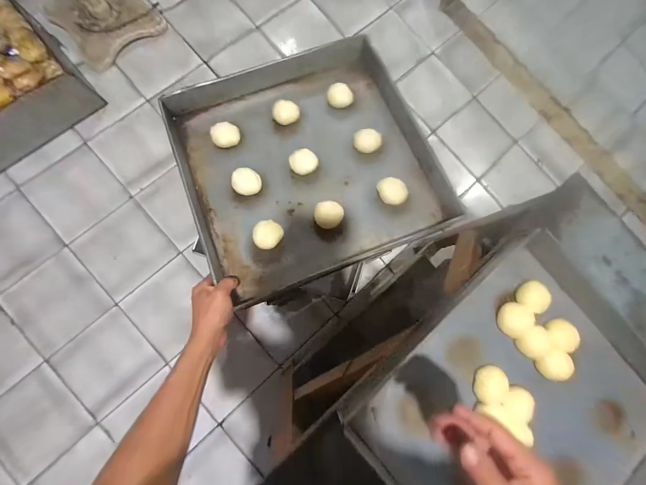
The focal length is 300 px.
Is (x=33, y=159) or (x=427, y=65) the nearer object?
(x=33, y=159)

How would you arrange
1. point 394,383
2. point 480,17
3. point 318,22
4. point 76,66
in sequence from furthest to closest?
1. point 480,17
2. point 318,22
3. point 76,66
4. point 394,383

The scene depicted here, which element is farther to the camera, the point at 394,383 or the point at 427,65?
the point at 427,65

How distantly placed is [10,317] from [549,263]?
168.0 centimetres

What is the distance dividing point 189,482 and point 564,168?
209.1 centimetres

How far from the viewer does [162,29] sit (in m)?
1.361

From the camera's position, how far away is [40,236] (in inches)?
52.46

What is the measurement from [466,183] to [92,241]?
1.672m

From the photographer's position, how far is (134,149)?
1.243 metres

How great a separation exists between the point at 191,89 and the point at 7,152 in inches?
43.89

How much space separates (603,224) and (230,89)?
80.7 cm

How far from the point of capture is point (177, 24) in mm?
1361

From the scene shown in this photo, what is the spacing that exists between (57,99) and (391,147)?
1.390 meters

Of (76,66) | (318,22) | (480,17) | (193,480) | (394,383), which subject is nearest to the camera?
(394,383)

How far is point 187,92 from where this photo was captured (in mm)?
625

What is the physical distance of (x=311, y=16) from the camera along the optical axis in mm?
1463

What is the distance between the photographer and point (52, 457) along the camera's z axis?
109.9cm

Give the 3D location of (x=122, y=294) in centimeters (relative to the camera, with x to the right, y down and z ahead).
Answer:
(-84.2, 21.9, 125.6)

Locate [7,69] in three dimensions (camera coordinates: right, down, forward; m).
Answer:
(-1.132, -0.621, 1.075)

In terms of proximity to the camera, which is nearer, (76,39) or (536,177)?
(76,39)

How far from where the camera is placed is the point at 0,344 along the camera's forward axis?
1.053 meters

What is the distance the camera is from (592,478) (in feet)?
1.722

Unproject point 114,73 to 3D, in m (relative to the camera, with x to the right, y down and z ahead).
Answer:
(-0.909, -0.736, 1.309)
